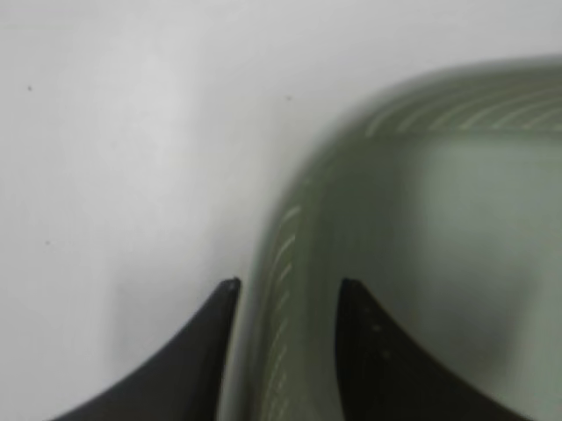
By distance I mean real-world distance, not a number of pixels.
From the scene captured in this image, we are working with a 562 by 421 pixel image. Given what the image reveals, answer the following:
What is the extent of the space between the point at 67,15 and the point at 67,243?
0.245 feet

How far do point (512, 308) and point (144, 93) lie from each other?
14.9 cm

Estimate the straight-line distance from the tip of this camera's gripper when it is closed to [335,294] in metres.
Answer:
0.038

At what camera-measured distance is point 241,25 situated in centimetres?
14.2

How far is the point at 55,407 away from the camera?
0.159 meters

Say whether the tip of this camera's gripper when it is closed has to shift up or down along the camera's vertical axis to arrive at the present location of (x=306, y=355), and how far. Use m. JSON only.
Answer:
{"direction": "down", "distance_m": 0.026}

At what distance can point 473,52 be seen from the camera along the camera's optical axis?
148 millimetres

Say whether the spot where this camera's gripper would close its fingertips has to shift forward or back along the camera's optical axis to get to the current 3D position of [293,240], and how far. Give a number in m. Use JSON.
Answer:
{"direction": "forward", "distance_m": 0.031}

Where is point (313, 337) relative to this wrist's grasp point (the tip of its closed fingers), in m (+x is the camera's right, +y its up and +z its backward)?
(0.009, -0.019, -0.036)

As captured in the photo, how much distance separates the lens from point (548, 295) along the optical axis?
0.518 feet

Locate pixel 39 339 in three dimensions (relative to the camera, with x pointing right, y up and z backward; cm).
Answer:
(-8.5, -5.1, -15.4)

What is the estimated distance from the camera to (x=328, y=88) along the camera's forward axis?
147mm

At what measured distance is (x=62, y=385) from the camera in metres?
0.157

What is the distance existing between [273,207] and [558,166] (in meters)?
0.099

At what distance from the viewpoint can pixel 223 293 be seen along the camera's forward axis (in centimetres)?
10.6

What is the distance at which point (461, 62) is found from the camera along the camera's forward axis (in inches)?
5.82

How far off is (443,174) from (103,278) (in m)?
0.123

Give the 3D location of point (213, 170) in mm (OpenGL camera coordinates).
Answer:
(-23, 9, -149)

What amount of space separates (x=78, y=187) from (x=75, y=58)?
42mm

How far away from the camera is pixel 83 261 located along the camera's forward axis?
0.151 meters

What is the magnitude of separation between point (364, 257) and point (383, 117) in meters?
0.049

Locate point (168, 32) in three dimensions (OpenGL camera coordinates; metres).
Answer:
(-0.036, 0.053, -0.141)
